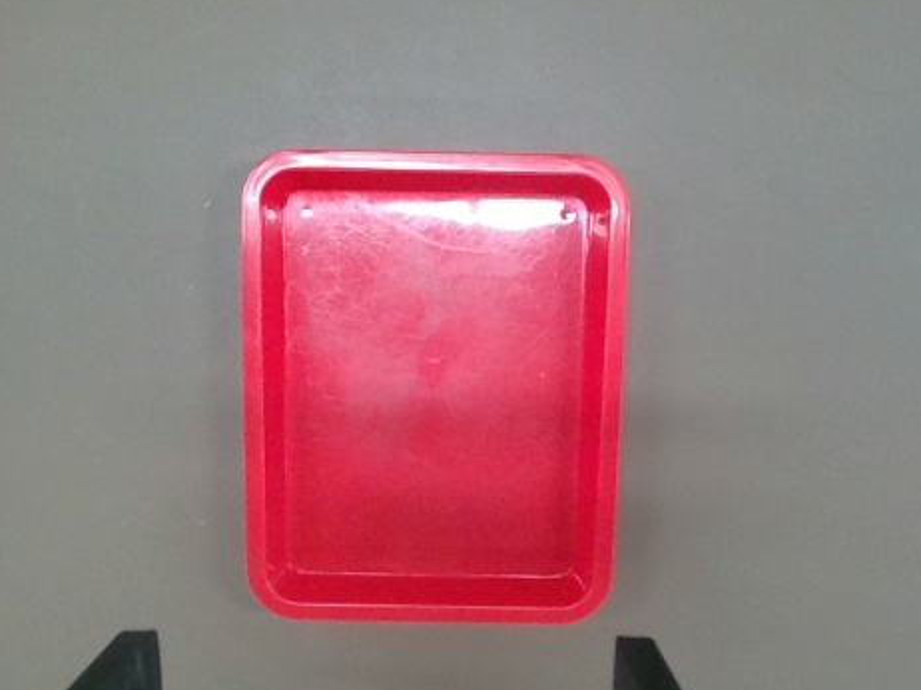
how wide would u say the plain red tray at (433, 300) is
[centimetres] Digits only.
26.2

